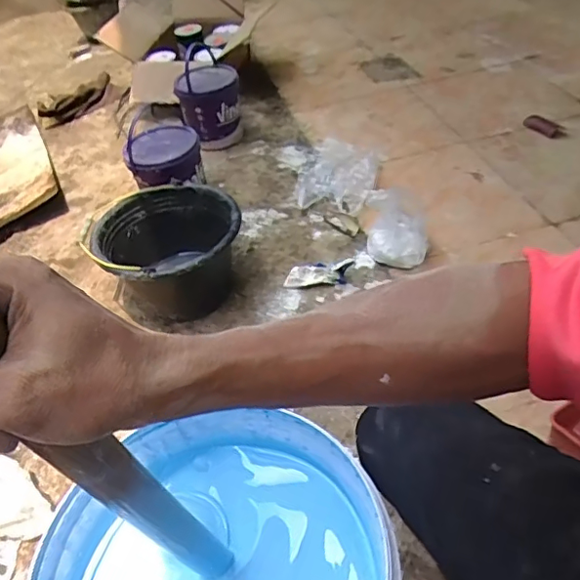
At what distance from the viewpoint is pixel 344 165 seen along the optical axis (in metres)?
1.48

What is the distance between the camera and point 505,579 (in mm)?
494

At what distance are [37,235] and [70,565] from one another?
3.685 feet

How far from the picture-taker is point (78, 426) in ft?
0.76

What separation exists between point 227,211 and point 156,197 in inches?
6.18

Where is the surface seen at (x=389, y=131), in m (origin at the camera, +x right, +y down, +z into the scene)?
(0.295, -0.472, 1.615)

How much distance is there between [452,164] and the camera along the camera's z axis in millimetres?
1475

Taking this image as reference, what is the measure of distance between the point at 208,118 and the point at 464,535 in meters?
1.34

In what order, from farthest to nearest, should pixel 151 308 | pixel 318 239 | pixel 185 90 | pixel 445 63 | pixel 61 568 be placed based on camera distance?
pixel 445 63 → pixel 185 90 → pixel 318 239 → pixel 151 308 → pixel 61 568

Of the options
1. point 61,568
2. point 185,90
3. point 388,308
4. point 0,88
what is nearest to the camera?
point 388,308

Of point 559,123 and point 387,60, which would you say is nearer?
point 559,123

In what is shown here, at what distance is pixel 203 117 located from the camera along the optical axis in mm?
1567

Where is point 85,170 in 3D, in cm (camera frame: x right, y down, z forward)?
(-61.5, -36.0, 163.1)

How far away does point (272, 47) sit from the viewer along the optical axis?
219.9 cm

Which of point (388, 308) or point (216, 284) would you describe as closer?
point (388, 308)

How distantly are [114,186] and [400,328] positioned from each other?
4.671 feet

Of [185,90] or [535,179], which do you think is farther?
[185,90]

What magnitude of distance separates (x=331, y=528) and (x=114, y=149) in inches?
58.53

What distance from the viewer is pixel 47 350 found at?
0.22 metres

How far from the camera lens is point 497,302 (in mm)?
309

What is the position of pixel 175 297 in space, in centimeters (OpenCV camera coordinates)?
(-24.2, 1.5, 114.4)

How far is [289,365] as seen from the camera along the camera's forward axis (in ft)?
0.92

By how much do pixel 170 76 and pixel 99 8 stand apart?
0.83m
